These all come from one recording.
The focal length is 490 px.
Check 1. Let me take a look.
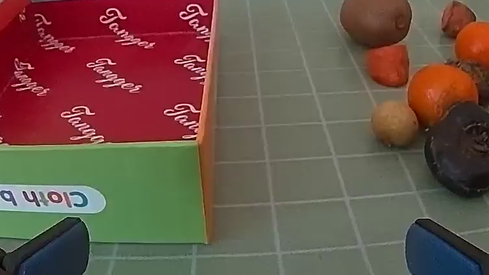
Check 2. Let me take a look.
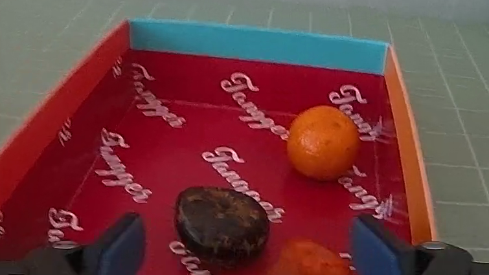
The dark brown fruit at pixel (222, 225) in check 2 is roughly 1.6 in across.
